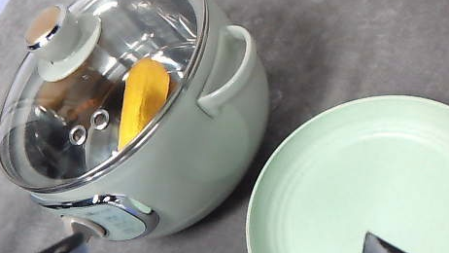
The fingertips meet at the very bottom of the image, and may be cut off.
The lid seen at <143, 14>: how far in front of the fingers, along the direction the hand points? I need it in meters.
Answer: About 0.344 m.
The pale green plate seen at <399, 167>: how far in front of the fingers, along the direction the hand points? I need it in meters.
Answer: About 0.204 m.
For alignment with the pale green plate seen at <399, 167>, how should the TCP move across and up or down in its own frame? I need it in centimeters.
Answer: It's 13.8 cm right and 5.9 cm down in the gripper's frame.
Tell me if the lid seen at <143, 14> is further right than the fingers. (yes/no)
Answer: No
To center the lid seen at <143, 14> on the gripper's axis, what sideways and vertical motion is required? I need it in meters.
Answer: The alignment correction needed for the lid seen at <143, 14> in the gripper's frame is 0.081 m left and 0.049 m up.
